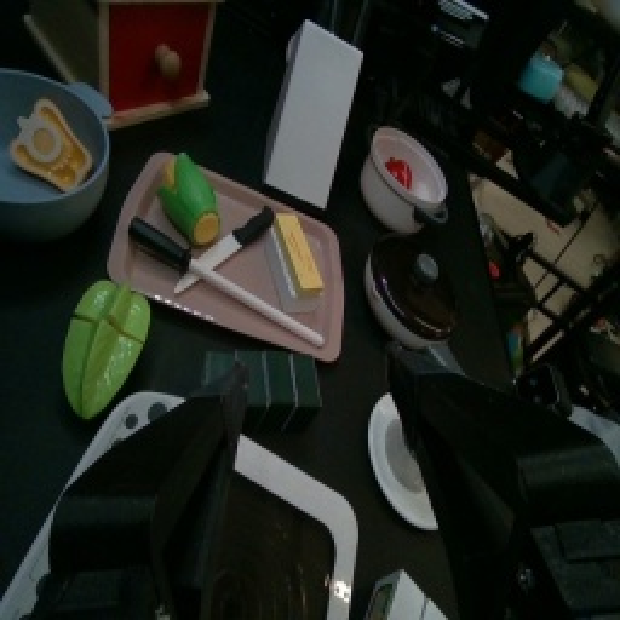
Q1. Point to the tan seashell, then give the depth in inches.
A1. I can't spot any tan seashell.

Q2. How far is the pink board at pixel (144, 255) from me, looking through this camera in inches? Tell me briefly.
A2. About 13.5 inches from the camera.

